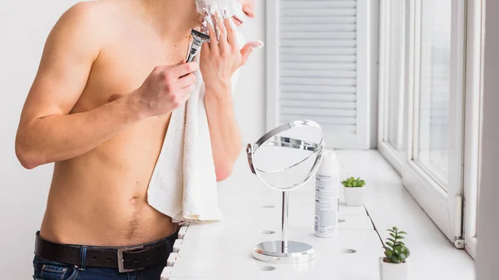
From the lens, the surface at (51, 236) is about 240 centimetres away.
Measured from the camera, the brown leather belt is 239 centimetres away.
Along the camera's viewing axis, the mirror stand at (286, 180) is 230 centimetres out.
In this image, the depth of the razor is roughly 231 centimetres.
